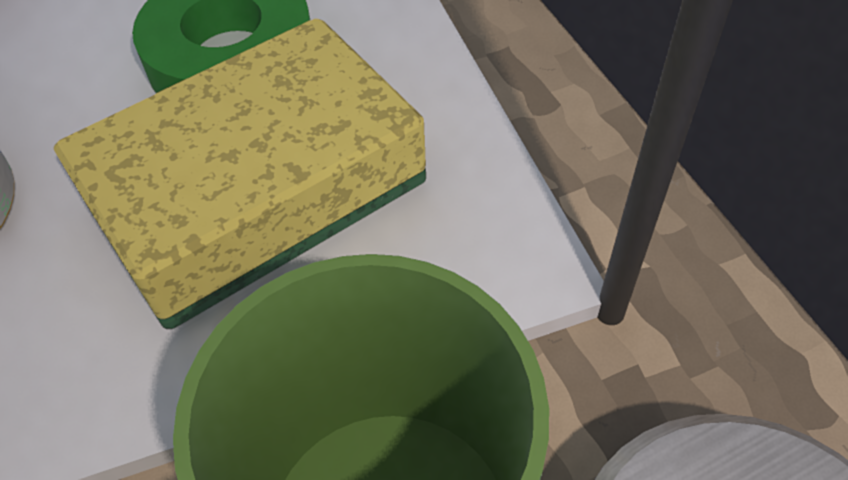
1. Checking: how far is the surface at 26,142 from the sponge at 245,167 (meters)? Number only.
0.110
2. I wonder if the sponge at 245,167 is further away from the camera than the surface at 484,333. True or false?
true
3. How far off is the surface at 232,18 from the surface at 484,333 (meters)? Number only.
0.216
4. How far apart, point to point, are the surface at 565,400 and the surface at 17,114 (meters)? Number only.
0.236
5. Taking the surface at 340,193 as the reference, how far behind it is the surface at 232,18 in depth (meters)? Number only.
0.074
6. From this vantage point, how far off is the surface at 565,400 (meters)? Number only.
0.249
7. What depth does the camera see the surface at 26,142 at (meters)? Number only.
0.307
